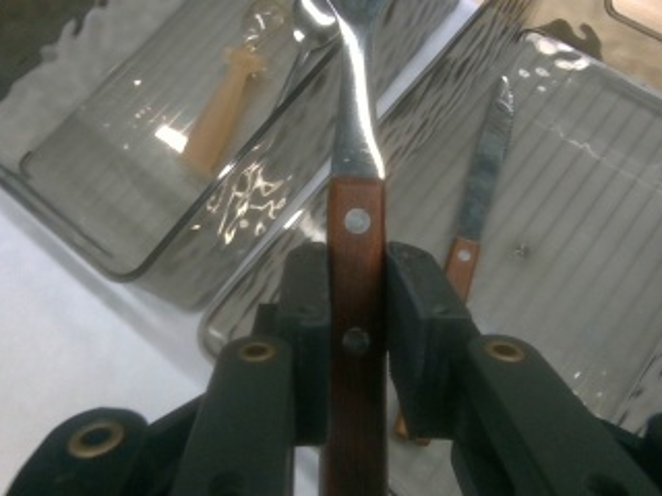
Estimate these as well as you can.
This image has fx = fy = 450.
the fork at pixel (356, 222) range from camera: 85 millimeters
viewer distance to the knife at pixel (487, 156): 252 millimeters
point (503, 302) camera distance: 226 millimeters
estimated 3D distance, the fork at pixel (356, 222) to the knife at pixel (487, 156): 192 millimeters
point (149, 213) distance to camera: 247 millimeters
